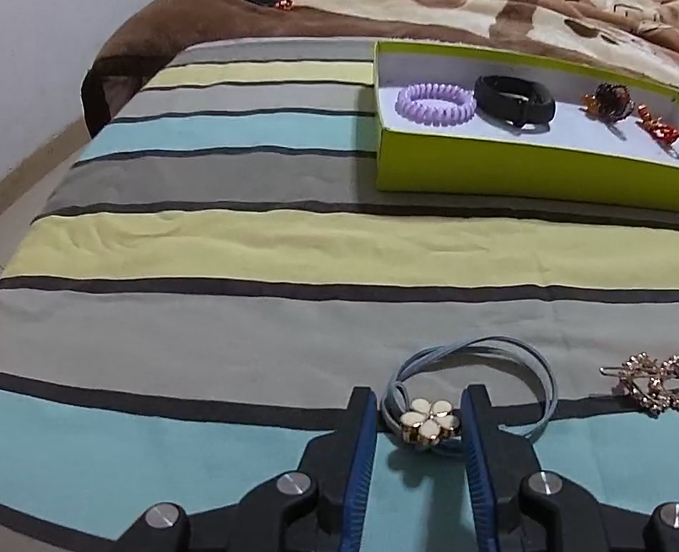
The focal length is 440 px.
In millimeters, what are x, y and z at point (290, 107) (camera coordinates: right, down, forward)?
(-36, -112, 279)

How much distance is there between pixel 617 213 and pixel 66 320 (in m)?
0.275

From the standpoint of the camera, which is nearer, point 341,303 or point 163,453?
point 163,453

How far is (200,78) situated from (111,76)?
0.500 meters

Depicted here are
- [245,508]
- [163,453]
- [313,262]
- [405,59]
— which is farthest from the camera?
[405,59]

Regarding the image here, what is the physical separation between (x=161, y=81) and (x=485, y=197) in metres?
0.286

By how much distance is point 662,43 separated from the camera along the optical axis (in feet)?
2.485

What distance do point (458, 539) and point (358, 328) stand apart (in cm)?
8.0

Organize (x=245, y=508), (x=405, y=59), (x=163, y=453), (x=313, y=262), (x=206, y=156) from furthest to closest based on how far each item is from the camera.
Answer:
(x=405, y=59)
(x=206, y=156)
(x=313, y=262)
(x=163, y=453)
(x=245, y=508)

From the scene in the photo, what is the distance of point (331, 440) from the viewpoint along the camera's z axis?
95 millimetres

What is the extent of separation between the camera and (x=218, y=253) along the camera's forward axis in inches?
7.24

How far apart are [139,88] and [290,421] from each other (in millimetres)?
820

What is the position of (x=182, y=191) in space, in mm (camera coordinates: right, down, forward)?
(-83, -43, 216)

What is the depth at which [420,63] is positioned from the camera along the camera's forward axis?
0.297 meters

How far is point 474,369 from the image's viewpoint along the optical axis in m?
0.143

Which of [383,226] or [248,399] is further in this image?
[383,226]

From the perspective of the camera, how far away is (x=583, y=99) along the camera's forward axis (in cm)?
28.8

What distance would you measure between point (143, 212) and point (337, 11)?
2.155 ft

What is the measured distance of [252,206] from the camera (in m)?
0.206

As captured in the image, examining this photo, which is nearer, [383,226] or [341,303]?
[341,303]

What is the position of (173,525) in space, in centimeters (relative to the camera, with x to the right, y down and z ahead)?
(-3.3, 4.5, 6.8)

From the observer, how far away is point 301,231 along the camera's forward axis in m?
0.193

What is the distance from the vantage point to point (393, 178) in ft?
0.677
